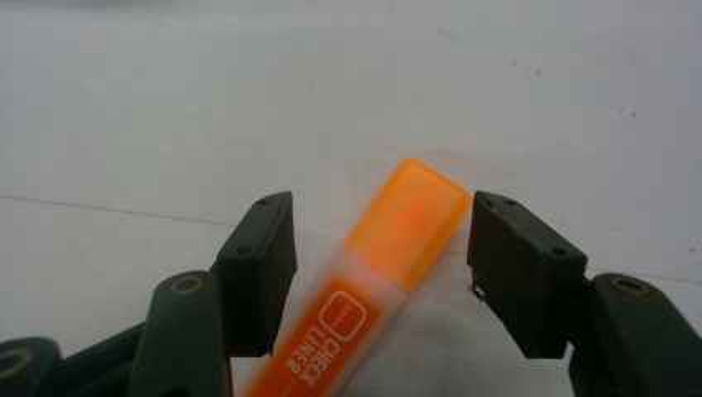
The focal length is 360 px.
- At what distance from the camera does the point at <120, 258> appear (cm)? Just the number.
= 14.1
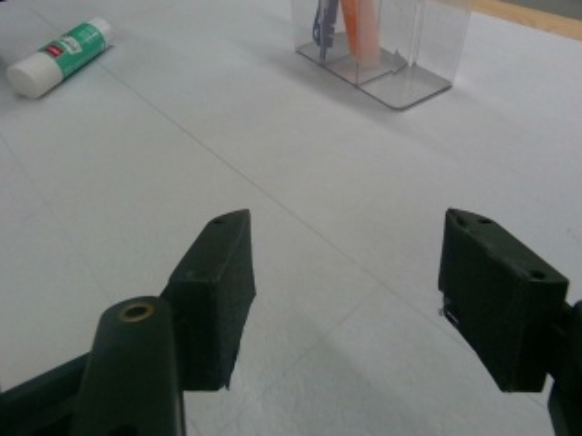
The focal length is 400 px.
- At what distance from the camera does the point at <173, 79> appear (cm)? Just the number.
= 31.7
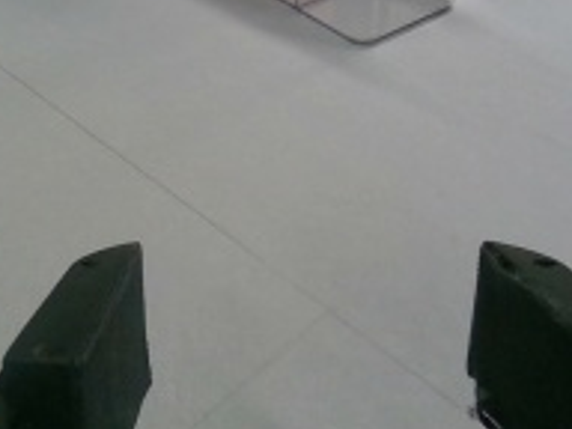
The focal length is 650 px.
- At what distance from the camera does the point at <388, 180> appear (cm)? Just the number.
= 21.7
